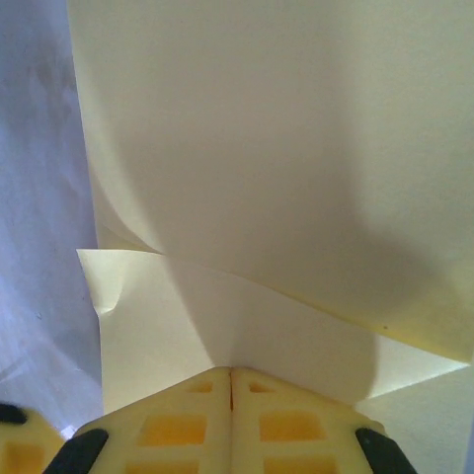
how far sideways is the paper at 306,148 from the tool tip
Right by 1.3 cm
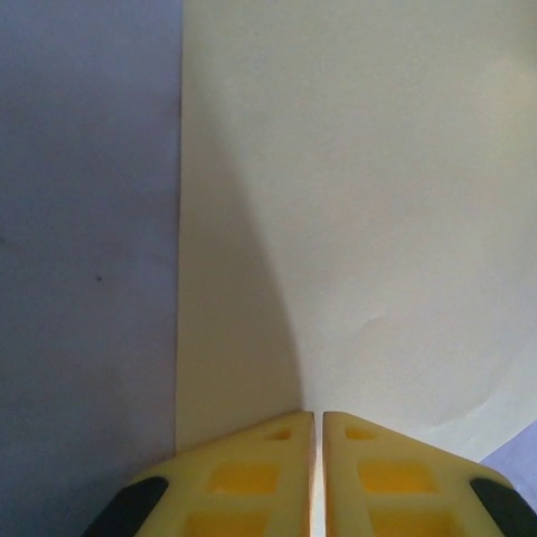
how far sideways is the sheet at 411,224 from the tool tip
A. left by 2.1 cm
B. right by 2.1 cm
B.
